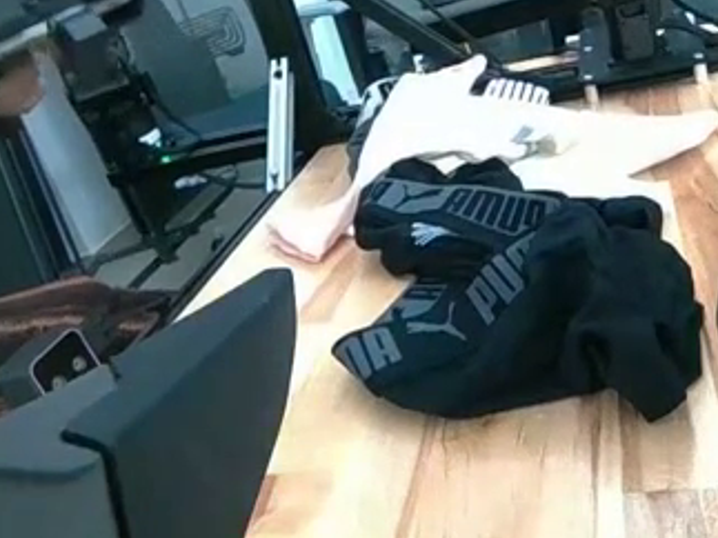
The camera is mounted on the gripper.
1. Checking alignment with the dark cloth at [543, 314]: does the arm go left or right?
right
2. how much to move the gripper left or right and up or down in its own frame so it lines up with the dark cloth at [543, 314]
35 millimeters right, then 129 millimeters down
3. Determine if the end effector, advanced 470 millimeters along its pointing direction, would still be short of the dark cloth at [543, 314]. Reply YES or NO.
NO
